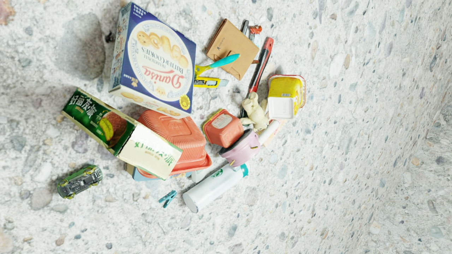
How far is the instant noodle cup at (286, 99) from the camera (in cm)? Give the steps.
Endpoints: (286, 74), (286, 119)
Real span ~ 13.4 cm
Span in pixels = 119 - 74 = 45 px
Focal length ~ 320 px
Depth = focal length * real span / span in pixels = 320 * 13.4 / 45 = 95.3 cm
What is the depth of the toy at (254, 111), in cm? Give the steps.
Endpoints: (255, 92), (255, 131)
Real span ~ 11.6 cm
Span in pixels = 131 - 92 = 39 px
Depth = focal length * real span / span in pixels = 320 * 11.6 / 39 = 95.2 cm
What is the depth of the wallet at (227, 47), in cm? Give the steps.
Endpoints: (213, 36), (252, 62)
Real span ~ 12.2 cm
Span in pixels = sqrt((252 - 213)**2 + (62 - 36)**2) = 47 px
Depth = focal length * real span / span in pixels = 320 * 12.2 / 47 = 83.1 cm
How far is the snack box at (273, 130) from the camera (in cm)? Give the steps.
Endpoints: (284, 119), (263, 146)
Real span ~ 11.4 cm
Span in pixels = sqrt((284 - 263)**2 + (146 - 119)**2) = 34 px
Depth = focal length * real span / span in pixels = 320 * 11.4 / 34 = 107.3 cm
